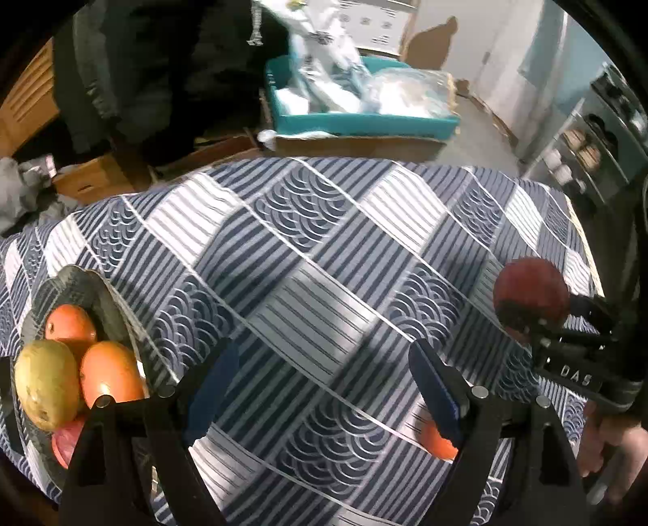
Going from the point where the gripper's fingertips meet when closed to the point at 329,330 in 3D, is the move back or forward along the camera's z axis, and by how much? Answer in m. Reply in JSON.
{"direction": "forward", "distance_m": 0.055}

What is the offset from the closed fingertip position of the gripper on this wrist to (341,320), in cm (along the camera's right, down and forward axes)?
(1.5, 0.2, 6.0)

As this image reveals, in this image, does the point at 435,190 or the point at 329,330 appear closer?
the point at 329,330

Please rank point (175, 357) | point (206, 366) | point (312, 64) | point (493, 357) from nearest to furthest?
point (206, 366) → point (175, 357) → point (493, 357) → point (312, 64)

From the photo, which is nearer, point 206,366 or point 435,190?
point 206,366

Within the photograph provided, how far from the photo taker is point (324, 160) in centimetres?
22.9

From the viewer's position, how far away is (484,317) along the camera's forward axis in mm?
214

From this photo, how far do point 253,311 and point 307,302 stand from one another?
42 millimetres

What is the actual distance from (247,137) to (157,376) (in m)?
0.582

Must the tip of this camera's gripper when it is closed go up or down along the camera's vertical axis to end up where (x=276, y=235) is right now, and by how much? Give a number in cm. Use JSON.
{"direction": "up", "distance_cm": 6.6}

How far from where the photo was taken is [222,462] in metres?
0.125

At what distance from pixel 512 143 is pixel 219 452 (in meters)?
1.786

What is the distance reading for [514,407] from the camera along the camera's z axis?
58 mm

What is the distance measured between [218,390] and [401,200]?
22.5 centimetres

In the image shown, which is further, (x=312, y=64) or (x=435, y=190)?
(x=312, y=64)

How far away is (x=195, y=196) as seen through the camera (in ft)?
0.655

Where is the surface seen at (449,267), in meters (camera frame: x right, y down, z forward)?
(0.128, -0.005, 0.227)

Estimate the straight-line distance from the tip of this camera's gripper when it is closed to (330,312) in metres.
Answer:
0.061

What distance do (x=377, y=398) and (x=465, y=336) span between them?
0.349 feet

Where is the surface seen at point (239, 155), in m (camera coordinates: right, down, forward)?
(-0.200, -0.282, 0.527)

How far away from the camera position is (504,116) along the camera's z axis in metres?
1.043

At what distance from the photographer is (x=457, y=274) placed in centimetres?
22.5

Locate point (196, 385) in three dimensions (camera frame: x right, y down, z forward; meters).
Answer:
(-0.044, 0.039, 0.072)

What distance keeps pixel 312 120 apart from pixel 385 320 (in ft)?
0.986

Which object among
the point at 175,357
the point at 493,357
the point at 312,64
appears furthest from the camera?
the point at 312,64

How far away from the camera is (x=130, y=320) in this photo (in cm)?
17.4

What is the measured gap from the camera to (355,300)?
20.0cm
